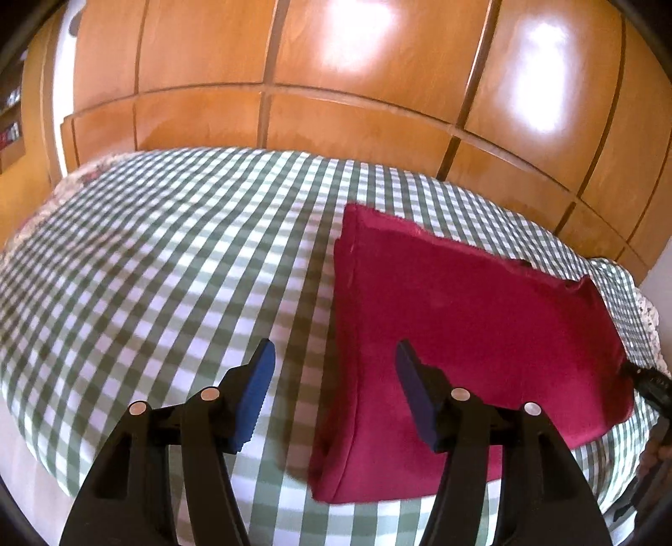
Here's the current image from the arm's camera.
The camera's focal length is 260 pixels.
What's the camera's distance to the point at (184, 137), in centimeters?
Roughly 47.4 cm.
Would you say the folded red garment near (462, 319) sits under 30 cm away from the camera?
yes
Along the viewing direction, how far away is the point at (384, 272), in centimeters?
Looks like 21.0 cm.
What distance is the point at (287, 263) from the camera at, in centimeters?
Its depth is about 25.8 cm.
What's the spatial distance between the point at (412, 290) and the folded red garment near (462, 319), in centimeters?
Around 4.8 cm, point to point.
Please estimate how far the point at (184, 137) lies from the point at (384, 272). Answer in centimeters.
58.4 cm or so.
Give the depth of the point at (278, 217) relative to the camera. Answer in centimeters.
Looks like 31.3 cm.
